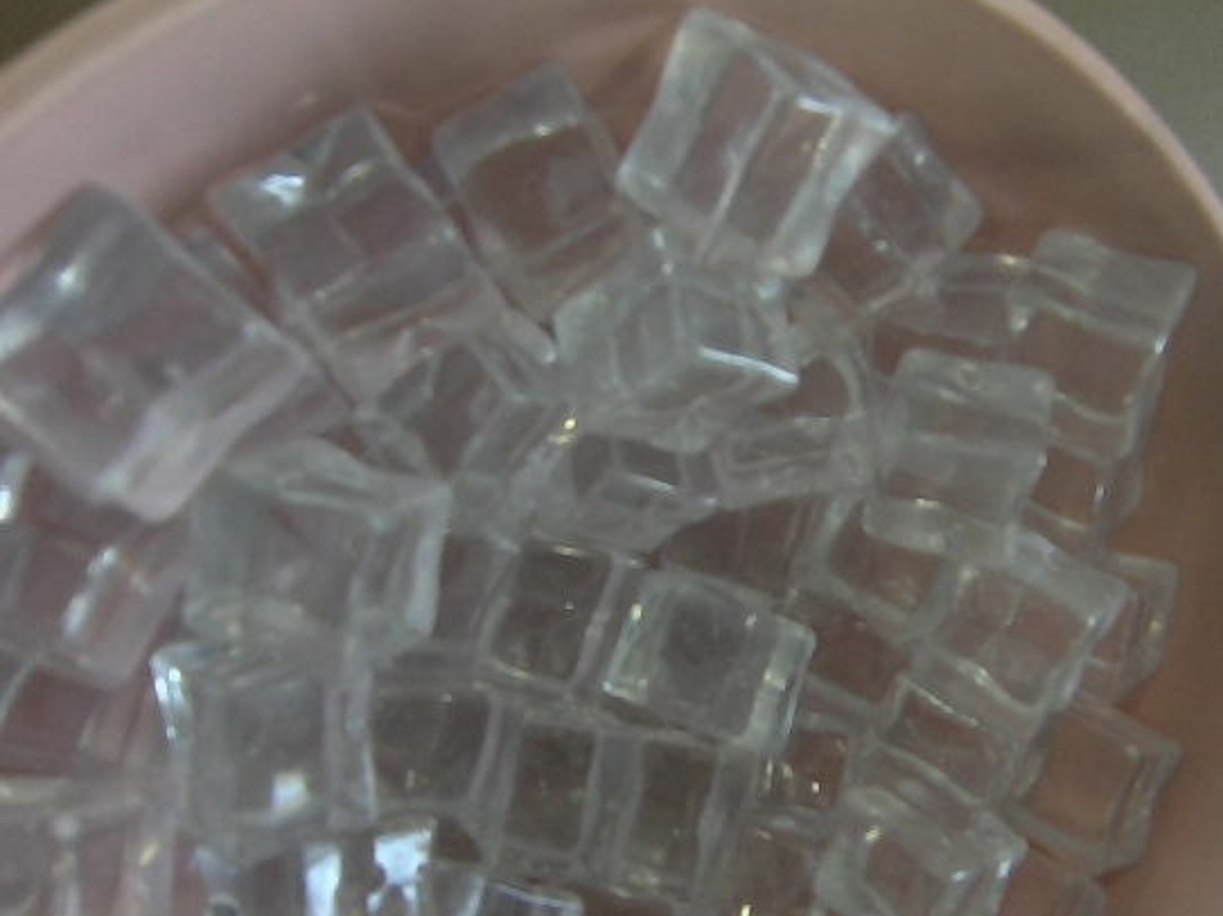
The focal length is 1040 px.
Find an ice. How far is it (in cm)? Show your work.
Pixel: (138, 368)
Opposite edges: (39, 457), (202, 271)
Apparent size = √((202 − 39)² + (457 − 271)²) = 247 px
Actual size ≈ 2.3 cm
Depth = focal length × actual size ÷ apparent size = 1040 × 2.3 ÷ 247 = 9.7 cm
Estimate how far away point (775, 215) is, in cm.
13.0
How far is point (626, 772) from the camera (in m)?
0.16
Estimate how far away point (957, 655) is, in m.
0.16
